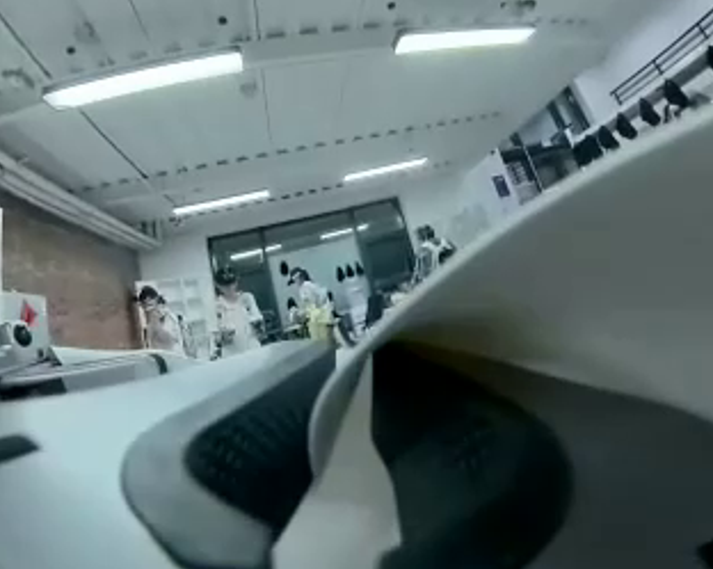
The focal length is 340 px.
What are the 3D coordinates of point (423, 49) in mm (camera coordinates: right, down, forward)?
(467, -1530, 1877)

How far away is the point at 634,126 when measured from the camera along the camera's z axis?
2.229m

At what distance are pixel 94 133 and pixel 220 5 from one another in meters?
1.811

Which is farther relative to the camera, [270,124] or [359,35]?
[270,124]

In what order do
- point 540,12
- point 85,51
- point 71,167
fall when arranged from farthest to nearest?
point 71,167, point 540,12, point 85,51

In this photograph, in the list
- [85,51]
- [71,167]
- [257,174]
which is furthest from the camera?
[257,174]

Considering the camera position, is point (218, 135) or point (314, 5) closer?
point (314, 5)

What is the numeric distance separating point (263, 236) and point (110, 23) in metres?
3.453

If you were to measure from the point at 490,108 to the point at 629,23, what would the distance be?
6.806 feet

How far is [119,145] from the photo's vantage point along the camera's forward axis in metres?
2.696

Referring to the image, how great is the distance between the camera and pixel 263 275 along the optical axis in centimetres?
473.1

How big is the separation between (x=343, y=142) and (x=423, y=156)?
1282 mm

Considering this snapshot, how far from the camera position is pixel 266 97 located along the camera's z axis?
2.592 m

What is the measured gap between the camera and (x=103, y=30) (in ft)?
4.528

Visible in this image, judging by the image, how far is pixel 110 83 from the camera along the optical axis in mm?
1412

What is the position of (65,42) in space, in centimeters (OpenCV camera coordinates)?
(-183.2, -131.7, 134.3)

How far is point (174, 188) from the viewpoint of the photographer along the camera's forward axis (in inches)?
143.68

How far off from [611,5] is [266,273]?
5.223m

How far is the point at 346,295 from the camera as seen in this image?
4885 mm

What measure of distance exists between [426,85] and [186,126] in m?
2.445

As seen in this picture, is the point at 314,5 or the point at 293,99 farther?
the point at 293,99

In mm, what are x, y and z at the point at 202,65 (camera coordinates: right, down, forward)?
(-873, -1151, 1511)

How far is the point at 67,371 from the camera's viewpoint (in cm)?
17.7
